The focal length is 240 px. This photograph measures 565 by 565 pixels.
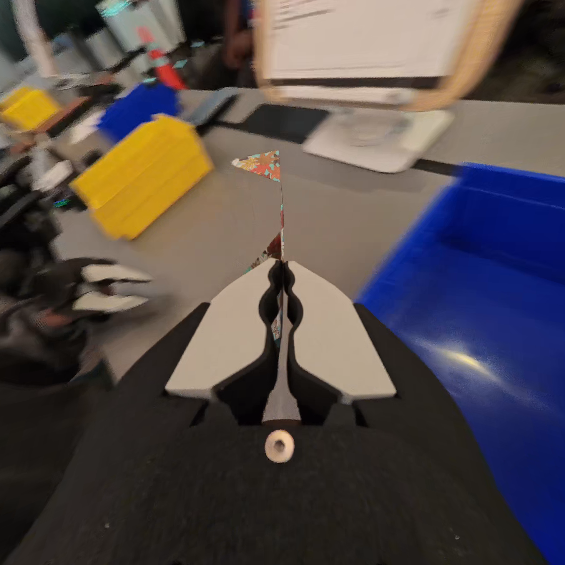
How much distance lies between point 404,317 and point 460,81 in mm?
265

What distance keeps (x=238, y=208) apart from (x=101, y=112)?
144.0 centimetres

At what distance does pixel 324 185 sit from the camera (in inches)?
17.51

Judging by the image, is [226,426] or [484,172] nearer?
[226,426]

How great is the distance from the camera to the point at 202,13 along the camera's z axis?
2124 millimetres

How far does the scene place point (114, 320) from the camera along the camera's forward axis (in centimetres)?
46.2

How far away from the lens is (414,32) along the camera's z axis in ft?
0.858

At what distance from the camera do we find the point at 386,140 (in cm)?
43.8

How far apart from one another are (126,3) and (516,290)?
485.7 centimetres

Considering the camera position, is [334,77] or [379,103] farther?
[334,77]

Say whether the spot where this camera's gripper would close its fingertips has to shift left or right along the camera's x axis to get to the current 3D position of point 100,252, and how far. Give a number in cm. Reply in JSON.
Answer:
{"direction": "left", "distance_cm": 45.8}

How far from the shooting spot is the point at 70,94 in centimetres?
160.8

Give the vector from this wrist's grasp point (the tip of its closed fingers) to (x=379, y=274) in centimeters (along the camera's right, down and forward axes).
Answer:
(9.1, 0.3, 7.6)

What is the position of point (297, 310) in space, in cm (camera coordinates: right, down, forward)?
(0.6, 1.1, 9.3)

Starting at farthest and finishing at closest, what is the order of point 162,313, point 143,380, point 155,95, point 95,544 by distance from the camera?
point 155,95 → point 162,313 → point 143,380 → point 95,544

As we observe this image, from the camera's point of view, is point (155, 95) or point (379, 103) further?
point (155, 95)

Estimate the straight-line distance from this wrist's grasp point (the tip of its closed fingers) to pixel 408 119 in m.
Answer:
0.476

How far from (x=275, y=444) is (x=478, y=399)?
27.7cm

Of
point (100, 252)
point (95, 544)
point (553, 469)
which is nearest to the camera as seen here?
point (95, 544)

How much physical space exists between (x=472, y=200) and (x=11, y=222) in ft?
4.538

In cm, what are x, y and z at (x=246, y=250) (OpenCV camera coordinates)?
(-6.5, -5.8, 43.2)

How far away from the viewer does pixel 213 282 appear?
16.67 inches

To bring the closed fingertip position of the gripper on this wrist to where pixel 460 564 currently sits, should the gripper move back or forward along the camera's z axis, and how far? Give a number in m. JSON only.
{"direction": "back", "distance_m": 0.106}

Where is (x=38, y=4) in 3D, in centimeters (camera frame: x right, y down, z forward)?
(-238.1, -271.1, 231.5)

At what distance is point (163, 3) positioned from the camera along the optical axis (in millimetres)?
3142

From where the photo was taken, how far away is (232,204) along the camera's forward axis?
508 millimetres

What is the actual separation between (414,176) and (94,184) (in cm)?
75.2
